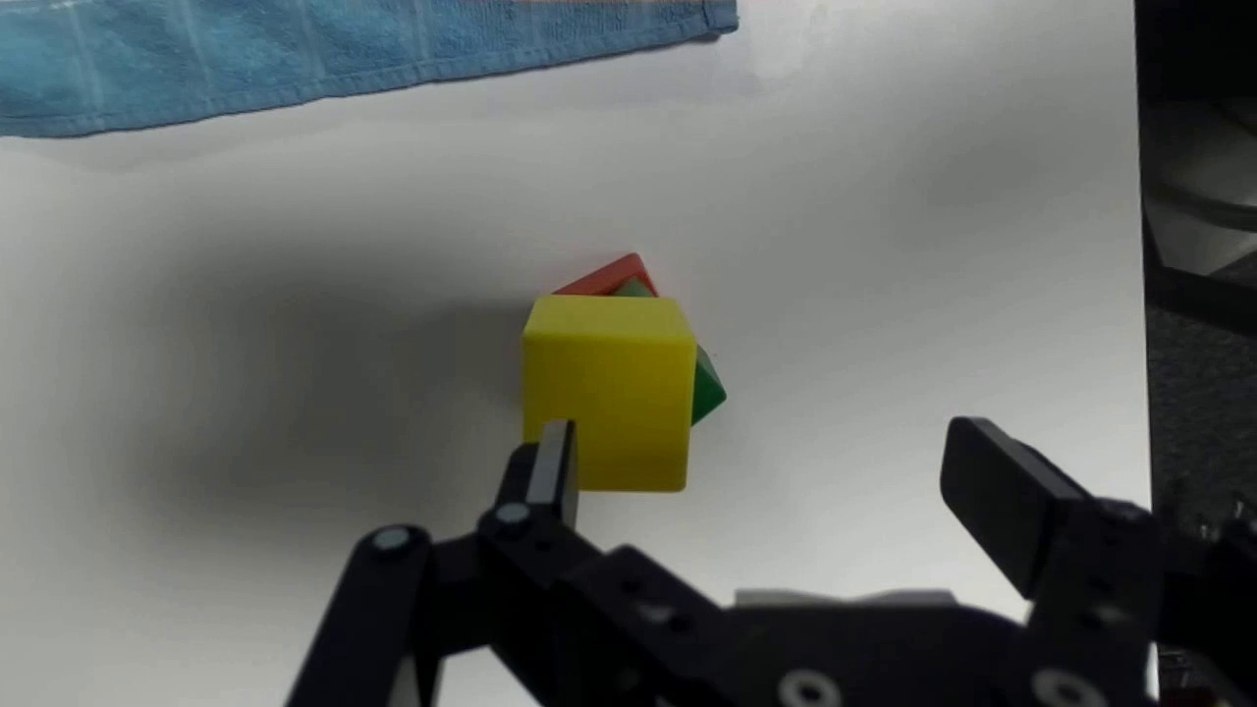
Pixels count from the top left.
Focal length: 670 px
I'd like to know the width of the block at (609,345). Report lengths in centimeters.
4.7 centimeters.
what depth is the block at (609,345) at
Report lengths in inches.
7.3 inches.
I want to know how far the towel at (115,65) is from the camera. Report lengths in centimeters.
29.8 centimeters.
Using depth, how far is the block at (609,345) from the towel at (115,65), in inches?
10.9 inches.
